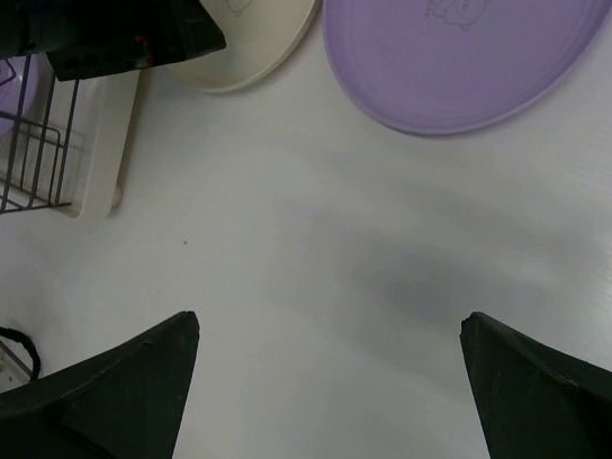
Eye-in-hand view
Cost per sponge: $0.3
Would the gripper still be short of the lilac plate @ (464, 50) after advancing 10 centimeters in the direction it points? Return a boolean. True
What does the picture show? A gripper's dark fingers are over a pale surface with a purple plate, a cream plate and part of a dish rack with black wire.
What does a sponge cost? $0.3
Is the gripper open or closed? It's open.
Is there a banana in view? No, there isn't.
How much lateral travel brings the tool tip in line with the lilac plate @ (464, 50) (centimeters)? right: 9.4
